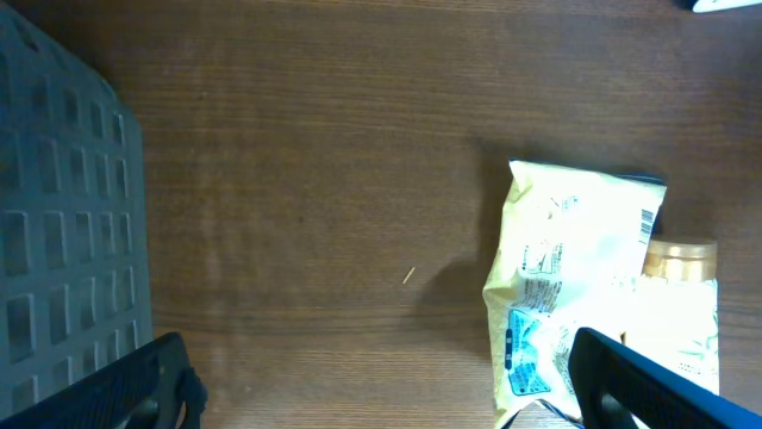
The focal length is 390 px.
Forward gap along the gripper's axis between gripper tips and the grey basket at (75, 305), in cm?
=> ~10.0 centimeters.
Tell me the along-axis distance from the gripper's tips to the packet at (578, 212). In cm, please.
=> ~19.3 centimeters.
Is the gripper currently to the right of the packet at (578, 212), so that it must move left? Write 1 for yes and 0 for no.
=> 0
Sideways adjustment for the grey basket, in cm?
=> Left: 17.3 centimeters.
